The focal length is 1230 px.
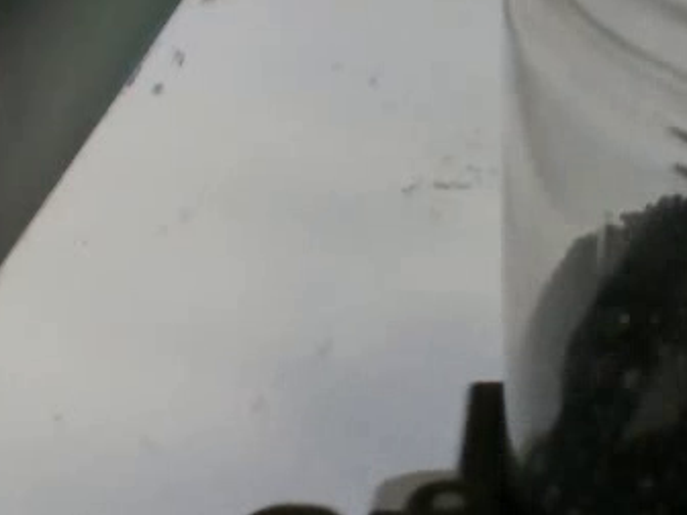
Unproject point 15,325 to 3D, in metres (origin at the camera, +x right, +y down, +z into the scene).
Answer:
(-0.078, 0.016, 0.307)

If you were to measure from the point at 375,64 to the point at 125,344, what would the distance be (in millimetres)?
122

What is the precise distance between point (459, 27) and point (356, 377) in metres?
0.141

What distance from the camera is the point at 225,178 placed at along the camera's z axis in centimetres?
34.0

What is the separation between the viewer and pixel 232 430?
28.1cm

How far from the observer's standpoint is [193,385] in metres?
0.291

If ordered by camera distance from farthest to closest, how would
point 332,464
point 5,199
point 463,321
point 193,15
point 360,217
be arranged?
point 5,199 > point 193,15 > point 360,217 > point 463,321 > point 332,464

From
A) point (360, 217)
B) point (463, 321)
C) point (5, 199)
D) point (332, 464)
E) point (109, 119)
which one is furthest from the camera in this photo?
point (5, 199)

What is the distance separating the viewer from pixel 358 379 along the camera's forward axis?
0.288 metres

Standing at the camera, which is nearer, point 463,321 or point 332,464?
point 332,464

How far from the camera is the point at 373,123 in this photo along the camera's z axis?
353mm

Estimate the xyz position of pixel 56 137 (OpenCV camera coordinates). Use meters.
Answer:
(-0.165, -0.070, 0.739)

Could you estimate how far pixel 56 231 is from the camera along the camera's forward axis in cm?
32.9

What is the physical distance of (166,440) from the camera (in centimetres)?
28.0

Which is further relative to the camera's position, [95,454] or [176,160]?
[176,160]

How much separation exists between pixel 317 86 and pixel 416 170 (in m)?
0.047

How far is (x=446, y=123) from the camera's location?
0.350 meters

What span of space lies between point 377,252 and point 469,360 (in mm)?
43

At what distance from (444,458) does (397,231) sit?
7.2 centimetres

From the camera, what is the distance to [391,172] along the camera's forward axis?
0.338 meters

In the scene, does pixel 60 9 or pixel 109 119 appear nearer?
pixel 109 119

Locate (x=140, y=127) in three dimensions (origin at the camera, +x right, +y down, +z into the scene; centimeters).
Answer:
(-5.7, -3.7, 35.7)

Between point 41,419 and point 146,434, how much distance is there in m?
0.024
